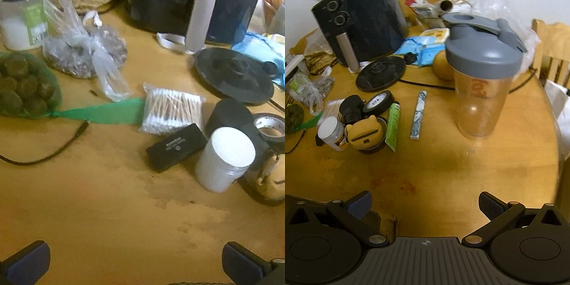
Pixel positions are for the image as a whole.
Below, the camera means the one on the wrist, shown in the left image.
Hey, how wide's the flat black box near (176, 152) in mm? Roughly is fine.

about 32 mm

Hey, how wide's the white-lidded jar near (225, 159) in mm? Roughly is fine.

about 47 mm

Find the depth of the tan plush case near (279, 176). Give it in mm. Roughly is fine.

about 267 mm

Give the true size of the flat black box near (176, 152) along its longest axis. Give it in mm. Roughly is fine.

about 68 mm

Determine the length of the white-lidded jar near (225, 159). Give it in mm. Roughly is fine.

about 72 mm

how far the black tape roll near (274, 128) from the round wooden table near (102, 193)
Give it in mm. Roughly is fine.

about 252 mm

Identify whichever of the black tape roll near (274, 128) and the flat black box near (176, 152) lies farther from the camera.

the black tape roll

